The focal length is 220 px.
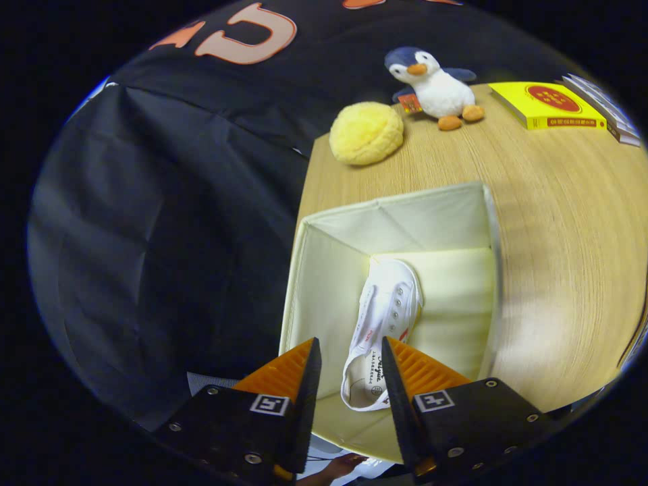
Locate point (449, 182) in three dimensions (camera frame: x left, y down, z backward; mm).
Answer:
(-206, -120, -316)

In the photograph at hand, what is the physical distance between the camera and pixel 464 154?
30.6 cm

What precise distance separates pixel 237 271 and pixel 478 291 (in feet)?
2.72

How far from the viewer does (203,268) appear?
2.420 ft

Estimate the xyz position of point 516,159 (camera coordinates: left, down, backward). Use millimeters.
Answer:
(-310, -166, -235)

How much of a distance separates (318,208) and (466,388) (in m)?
0.49

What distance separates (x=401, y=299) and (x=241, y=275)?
0.74m

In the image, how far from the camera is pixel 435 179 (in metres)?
0.34

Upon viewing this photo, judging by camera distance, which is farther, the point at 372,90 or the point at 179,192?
the point at 179,192

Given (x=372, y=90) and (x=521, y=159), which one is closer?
(x=521, y=159)

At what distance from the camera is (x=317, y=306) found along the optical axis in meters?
0.25

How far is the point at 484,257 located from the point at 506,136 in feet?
0.91

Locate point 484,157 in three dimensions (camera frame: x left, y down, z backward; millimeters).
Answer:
(-268, -173, -277)

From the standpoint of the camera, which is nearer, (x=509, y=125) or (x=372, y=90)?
(x=509, y=125)

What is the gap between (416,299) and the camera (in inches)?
10.39

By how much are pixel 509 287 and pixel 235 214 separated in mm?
910

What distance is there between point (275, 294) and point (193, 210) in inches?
20.88

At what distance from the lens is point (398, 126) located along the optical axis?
347 millimetres

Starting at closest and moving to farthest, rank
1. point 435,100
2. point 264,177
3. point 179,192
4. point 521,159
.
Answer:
point 521,159, point 435,100, point 179,192, point 264,177

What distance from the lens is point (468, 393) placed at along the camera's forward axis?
54 millimetres

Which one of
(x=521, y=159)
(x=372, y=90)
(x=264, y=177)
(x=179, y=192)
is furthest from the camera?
(x=264, y=177)

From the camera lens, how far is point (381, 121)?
13.24 inches

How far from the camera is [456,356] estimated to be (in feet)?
0.71
